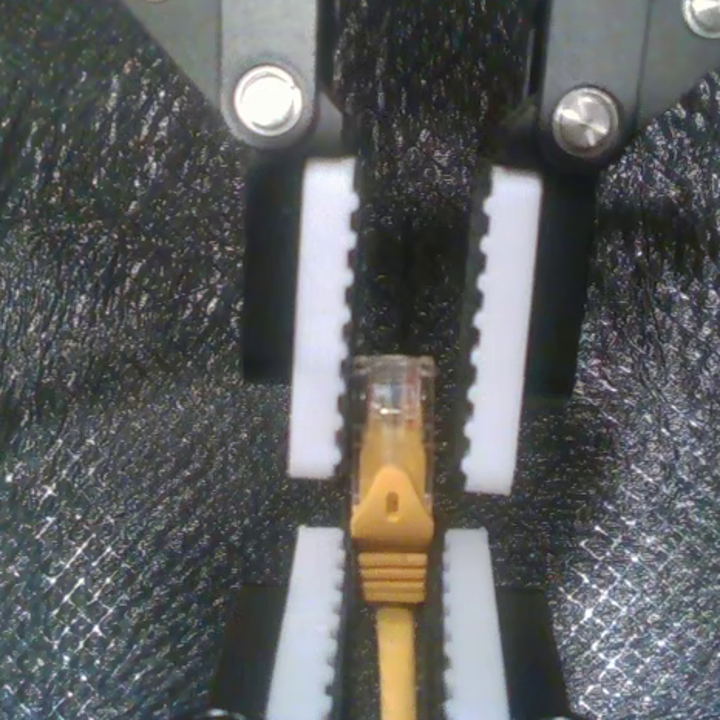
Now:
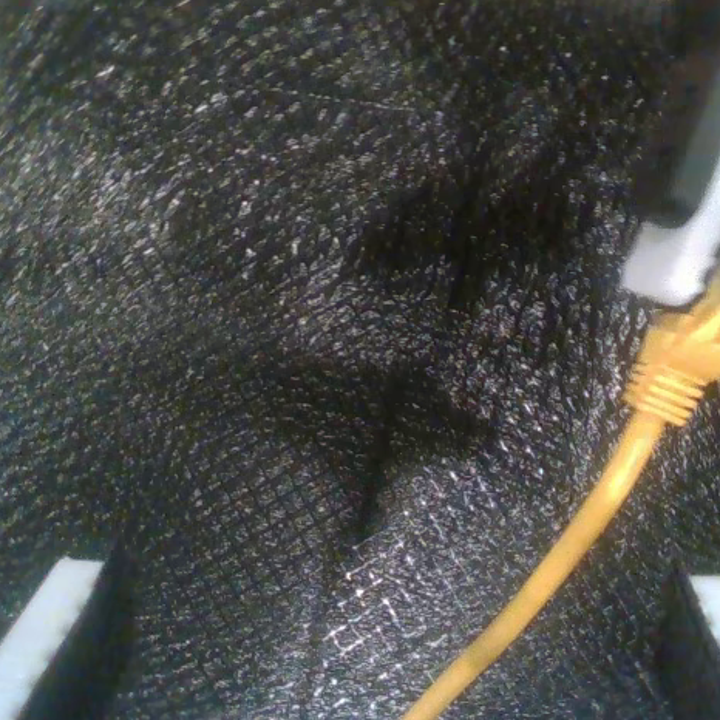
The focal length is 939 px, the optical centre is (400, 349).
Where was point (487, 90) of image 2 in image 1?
[419, 40]
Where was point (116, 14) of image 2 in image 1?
[23, 125]
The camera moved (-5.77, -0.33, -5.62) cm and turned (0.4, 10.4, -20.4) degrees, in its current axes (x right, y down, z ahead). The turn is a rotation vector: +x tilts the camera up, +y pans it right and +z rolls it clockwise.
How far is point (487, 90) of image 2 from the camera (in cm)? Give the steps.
Same point in image 1: (419, 40)
Lens distortion: small
Corrected for the turn = (419, 40) rotated by (-0.4, -10.4, 20.4) degrees = (357, 42)
Parallax in x = 357 − 487 = -130 px
Pixels from centre = 357 − 400 = -43 px
Depth = (focal length × move right − pixels from centre × move ahead) ÷ parallax = (939 × (-5.77) − (-43) × (-5.62)) ÷ (-130) = (-5418.03 − 241.66) ÷ (-130) = -5659.69 ÷ (-130) = 43.5 cm
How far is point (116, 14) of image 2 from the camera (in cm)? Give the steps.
Same point in image 1: (23, 125)
Lens distortion: small
Corrected for the turn = (23, 125) rotated by (-0.4, -10.4, 20.4) degrees = (-74, -46)
Parallax in x = -74 − 116 = -190 px
Pixels from centre = -74 − 400 = -474 px
Depth = (focal length × move right − pixels from centre × move ahead) ÷ parallax = (939 × (-5.77) − (-474) × (-5.62)) ÷ (-190) = (-5418.03 − 2663.88) ÷ (-190) = -8081.91 ÷ (-190) = 42.5 cm
